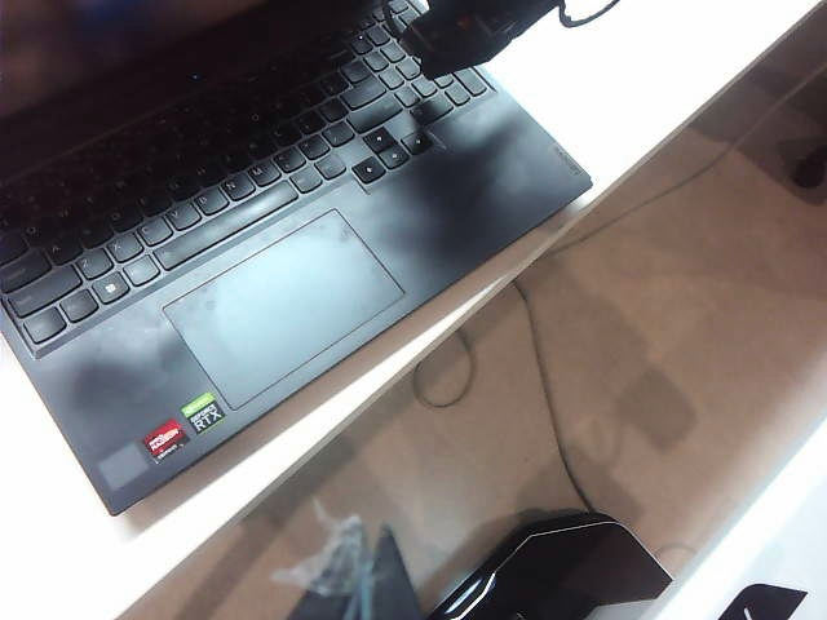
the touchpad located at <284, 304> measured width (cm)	7.4
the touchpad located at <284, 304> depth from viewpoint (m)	0.350
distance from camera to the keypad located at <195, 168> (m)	0.379
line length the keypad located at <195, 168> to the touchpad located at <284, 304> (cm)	11.2
